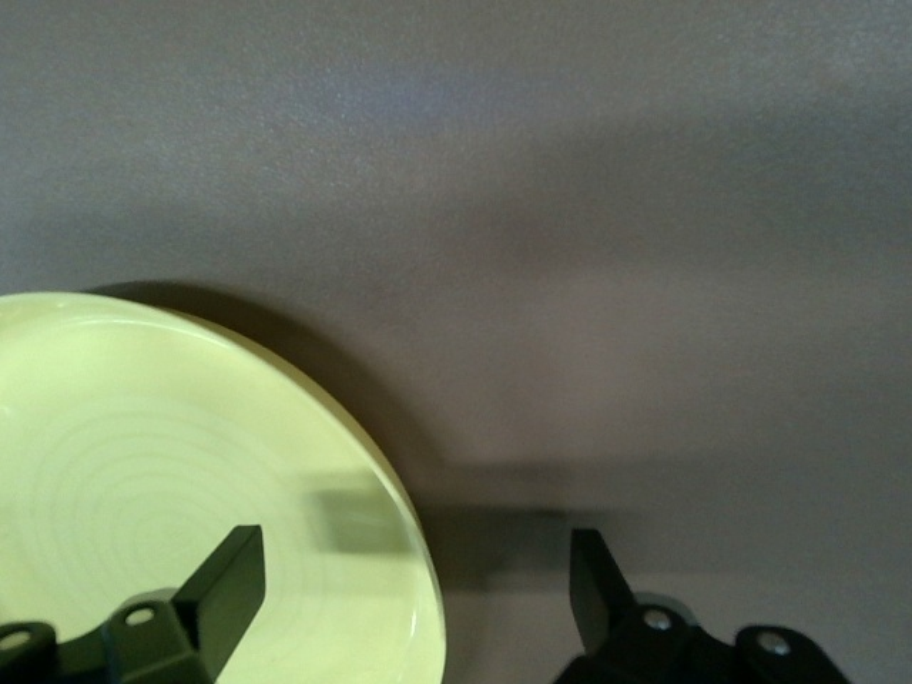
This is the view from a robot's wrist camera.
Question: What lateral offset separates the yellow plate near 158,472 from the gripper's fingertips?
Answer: 80 millimetres left, more or less.

